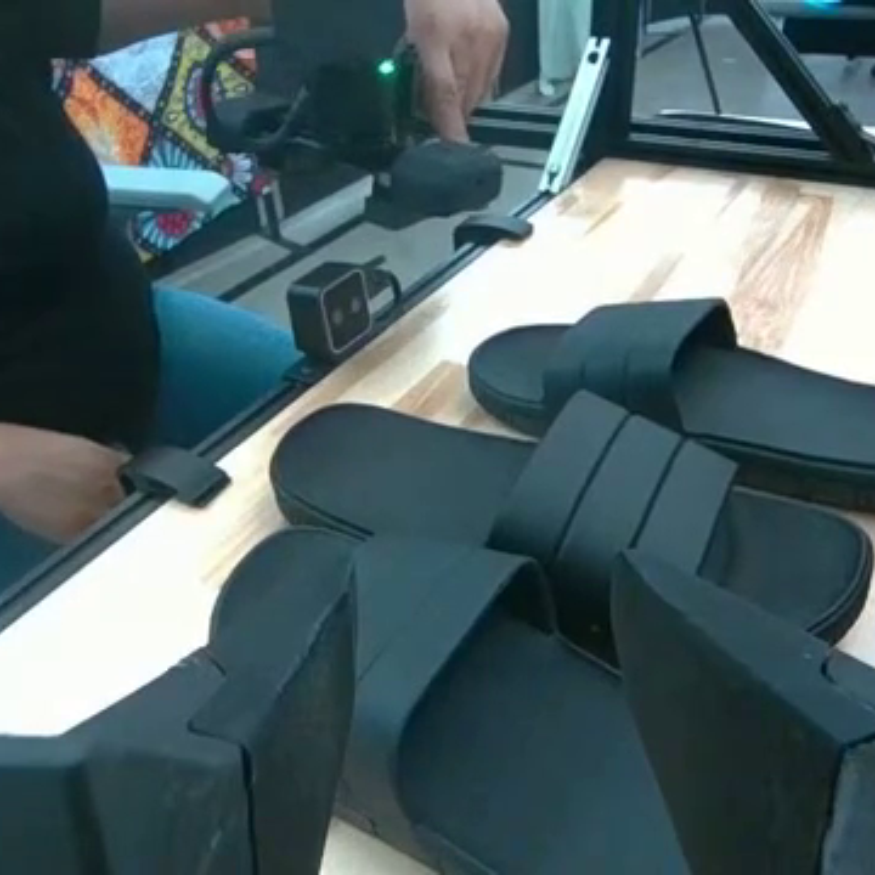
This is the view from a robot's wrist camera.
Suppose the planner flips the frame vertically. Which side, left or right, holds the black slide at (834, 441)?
Right
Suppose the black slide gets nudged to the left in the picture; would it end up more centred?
Yes
